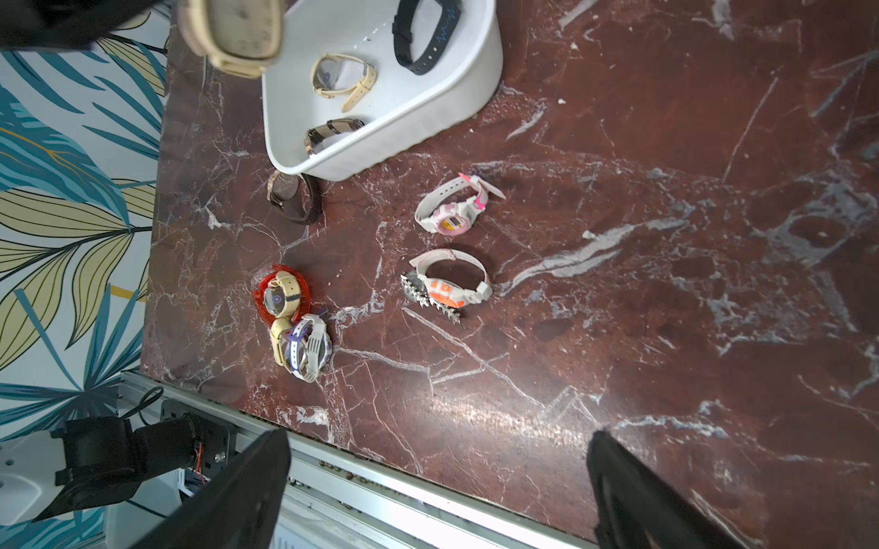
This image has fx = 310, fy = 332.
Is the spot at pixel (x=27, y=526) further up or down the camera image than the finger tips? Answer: down
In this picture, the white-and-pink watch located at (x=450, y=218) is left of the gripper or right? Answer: right
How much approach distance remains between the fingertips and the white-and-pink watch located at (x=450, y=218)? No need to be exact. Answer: 18cm
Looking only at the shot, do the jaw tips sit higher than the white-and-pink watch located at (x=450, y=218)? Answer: no
